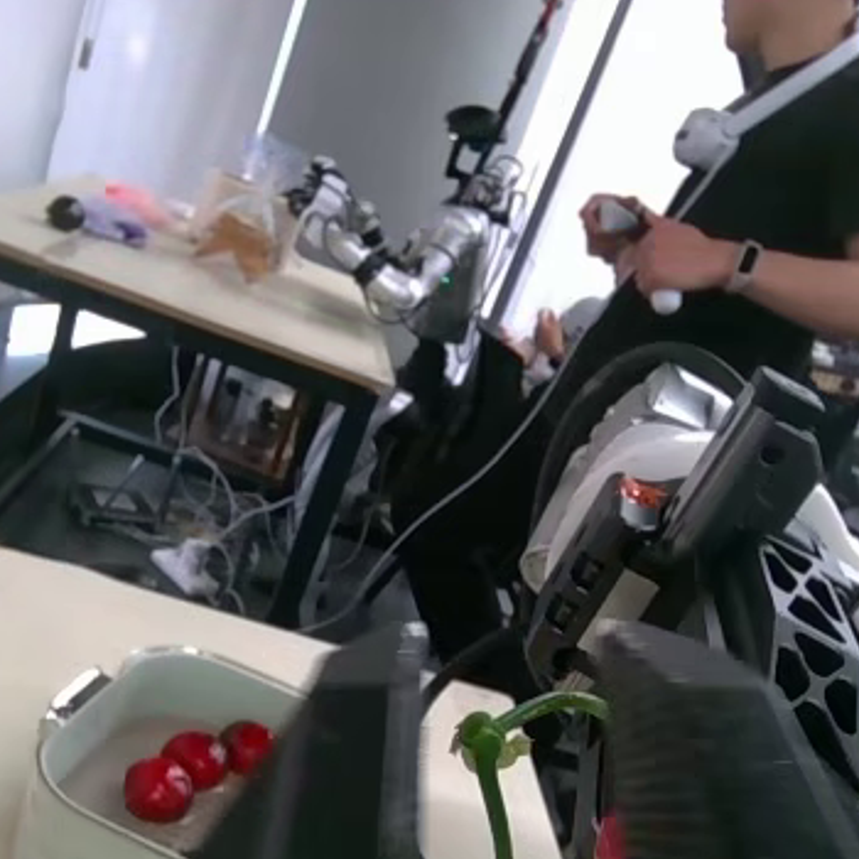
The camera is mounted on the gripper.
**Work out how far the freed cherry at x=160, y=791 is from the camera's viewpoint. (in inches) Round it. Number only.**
17

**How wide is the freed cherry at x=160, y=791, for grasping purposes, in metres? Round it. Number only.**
0.03

